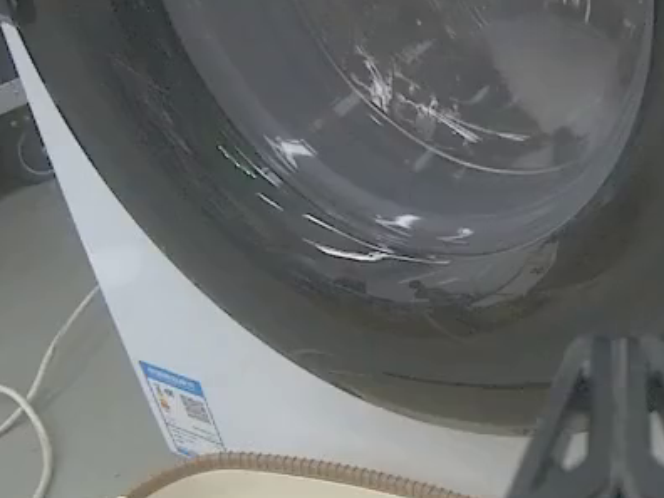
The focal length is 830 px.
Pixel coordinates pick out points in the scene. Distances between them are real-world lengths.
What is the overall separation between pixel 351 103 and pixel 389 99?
3.1 cm

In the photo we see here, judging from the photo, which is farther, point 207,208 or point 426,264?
point 207,208

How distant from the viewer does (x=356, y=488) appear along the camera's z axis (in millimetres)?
585

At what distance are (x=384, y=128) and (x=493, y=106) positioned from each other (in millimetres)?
82

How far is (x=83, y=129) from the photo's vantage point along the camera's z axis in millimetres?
575

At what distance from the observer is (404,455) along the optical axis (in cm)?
60.1

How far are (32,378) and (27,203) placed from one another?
18.42 inches

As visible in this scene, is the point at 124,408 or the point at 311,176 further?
the point at 124,408

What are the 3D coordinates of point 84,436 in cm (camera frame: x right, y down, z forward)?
(-24.0, 19.0, 92.0)

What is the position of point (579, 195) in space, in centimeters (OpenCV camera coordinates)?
(12.4, -2.9, 41.5)

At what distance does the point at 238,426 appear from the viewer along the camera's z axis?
719 mm

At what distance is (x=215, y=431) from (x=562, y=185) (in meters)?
0.43

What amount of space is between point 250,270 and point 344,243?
0.220 ft

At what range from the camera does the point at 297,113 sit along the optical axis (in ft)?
1.80

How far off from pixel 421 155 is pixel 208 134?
12.6cm

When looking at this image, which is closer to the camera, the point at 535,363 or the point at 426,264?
the point at 535,363

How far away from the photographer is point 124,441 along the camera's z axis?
897mm

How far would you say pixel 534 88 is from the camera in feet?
1.42

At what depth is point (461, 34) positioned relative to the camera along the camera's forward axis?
1.471 ft

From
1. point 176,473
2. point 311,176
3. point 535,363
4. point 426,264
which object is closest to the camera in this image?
point 535,363

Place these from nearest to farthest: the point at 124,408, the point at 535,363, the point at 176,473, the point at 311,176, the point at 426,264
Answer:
1. the point at 535,363
2. the point at 426,264
3. the point at 311,176
4. the point at 176,473
5. the point at 124,408

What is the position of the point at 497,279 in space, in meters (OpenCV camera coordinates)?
(0.082, 0.015, 0.421)

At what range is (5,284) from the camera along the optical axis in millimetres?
1228
